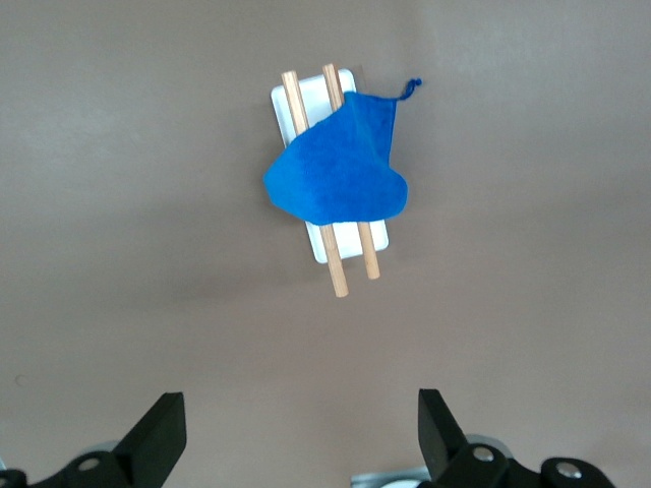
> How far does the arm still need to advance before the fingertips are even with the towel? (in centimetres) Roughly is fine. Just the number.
25
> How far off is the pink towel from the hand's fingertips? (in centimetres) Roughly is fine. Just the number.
Not in frame.
